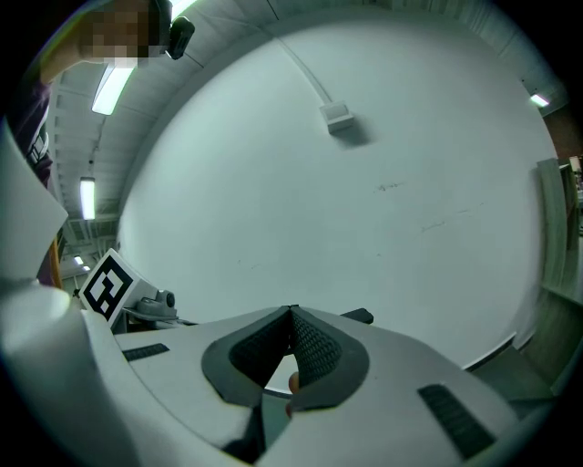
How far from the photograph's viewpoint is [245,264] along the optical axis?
52.7 centimetres

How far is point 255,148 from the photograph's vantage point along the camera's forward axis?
1.509 feet

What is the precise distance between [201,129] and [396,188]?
0.923 metres

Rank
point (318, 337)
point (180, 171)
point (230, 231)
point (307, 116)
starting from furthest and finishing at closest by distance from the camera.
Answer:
point (180, 171)
point (230, 231)
point (307, 116)
point (318, 337)

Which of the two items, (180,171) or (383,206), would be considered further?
(180,171)

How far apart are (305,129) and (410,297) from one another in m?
0.657

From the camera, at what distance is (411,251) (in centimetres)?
33.3

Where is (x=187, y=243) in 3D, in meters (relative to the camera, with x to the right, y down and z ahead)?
(-0.572, 0.049, 0.651)

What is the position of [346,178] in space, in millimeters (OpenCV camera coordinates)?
(165, -169, 376)

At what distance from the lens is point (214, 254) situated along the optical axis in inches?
22.86

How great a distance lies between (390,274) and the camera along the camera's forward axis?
0.360 m

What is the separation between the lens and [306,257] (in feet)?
1.451

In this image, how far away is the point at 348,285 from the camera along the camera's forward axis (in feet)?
1.335

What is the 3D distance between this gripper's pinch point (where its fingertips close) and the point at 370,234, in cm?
36.1

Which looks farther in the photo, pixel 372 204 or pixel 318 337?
pixel 372 204

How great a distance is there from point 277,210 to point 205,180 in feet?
1.339

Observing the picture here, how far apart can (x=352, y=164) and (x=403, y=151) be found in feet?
0.557

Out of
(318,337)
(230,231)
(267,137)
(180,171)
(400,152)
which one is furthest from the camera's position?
(180,171)

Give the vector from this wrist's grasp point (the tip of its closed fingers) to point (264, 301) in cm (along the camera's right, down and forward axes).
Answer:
(-9.9, 21.2, 40.8)

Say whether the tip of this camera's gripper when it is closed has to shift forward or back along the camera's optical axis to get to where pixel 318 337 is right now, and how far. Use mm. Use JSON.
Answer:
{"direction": "back", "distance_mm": 36}

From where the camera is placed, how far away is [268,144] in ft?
1.450

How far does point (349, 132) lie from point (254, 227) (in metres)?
0.453

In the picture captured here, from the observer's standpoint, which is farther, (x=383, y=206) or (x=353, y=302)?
(x=353, y=302)

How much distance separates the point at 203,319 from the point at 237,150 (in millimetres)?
947

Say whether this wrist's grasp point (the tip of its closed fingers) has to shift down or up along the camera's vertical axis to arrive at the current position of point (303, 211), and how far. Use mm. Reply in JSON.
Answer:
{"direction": "up", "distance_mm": 129}

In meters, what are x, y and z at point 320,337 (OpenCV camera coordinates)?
(0.017, 0.061, 0.070)

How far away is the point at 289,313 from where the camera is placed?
102 mm
